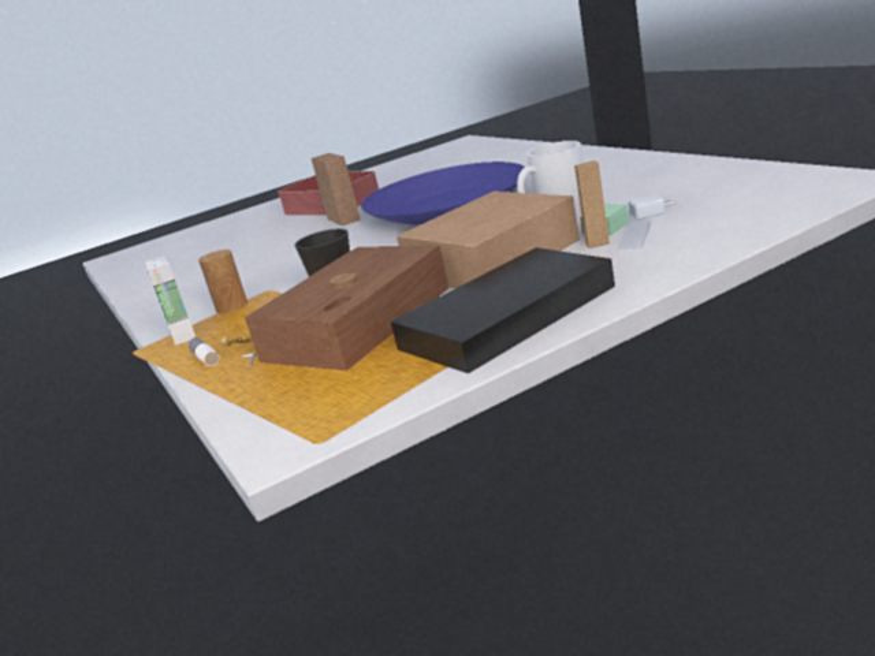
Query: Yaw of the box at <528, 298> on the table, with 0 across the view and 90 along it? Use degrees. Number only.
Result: 40
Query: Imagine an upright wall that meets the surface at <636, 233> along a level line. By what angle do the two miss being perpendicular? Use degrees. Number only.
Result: 1
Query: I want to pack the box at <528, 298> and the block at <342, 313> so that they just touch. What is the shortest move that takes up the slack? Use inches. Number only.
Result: 1.2
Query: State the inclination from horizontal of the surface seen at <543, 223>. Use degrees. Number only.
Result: 90
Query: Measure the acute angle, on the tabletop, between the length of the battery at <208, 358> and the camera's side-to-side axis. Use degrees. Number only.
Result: 57
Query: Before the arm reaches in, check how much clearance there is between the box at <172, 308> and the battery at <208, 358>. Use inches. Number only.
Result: 1.8
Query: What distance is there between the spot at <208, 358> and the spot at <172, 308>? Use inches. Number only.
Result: 4.7
